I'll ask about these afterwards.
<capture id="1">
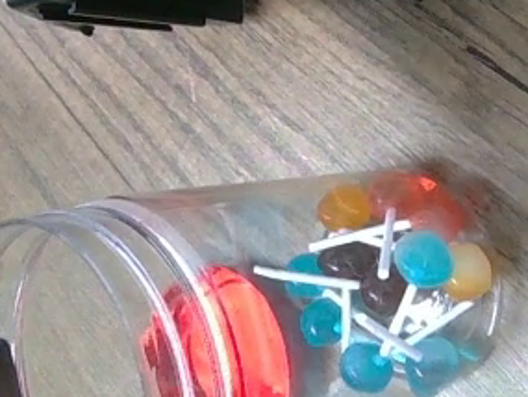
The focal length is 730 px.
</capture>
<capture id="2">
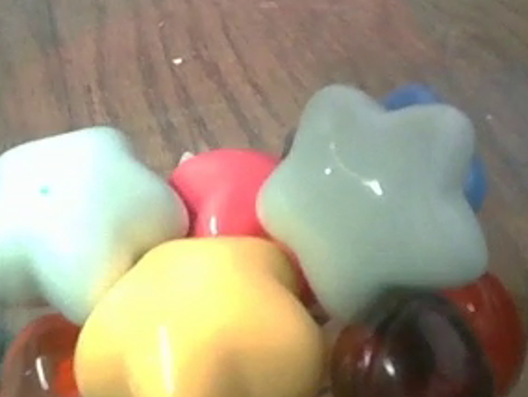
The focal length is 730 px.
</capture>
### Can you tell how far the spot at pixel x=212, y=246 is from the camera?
~61 mm

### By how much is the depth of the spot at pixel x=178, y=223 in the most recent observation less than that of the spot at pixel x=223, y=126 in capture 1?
190 mm

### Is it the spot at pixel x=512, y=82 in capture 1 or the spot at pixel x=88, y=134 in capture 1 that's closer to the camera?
the spot at pixel x=512, y=82 in capture 1

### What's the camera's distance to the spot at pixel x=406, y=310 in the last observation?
~59 mm

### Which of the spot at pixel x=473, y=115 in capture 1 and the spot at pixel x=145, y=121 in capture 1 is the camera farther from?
the spot at pixel x=145, y=121 in capture 1

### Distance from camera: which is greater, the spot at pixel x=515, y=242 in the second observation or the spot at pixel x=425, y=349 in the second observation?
the spot at pixel x=515, y=242 in the second observation

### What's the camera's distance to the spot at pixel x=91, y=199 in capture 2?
~63 mm

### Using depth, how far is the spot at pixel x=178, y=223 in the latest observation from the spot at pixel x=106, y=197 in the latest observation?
~7 mm

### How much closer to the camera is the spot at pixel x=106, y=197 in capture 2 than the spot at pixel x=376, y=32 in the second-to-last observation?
148 mm

